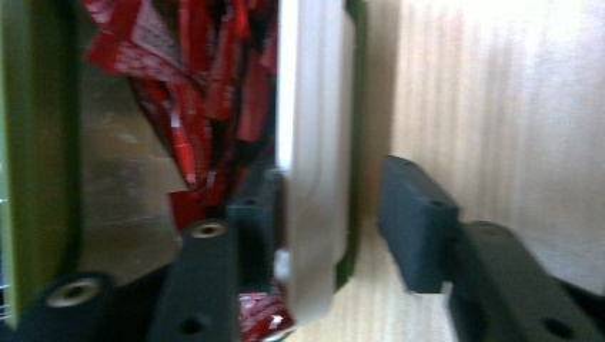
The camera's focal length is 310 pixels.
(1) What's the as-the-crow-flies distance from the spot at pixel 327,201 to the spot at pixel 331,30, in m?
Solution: roughly 0.051 metres
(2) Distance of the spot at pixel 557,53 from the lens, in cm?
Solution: roughly 8.7 centimetres
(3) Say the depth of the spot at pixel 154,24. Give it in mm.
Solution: roughly 99 millimetres
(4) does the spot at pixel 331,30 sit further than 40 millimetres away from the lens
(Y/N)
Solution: Y
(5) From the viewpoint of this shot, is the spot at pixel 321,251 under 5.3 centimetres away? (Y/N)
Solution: N
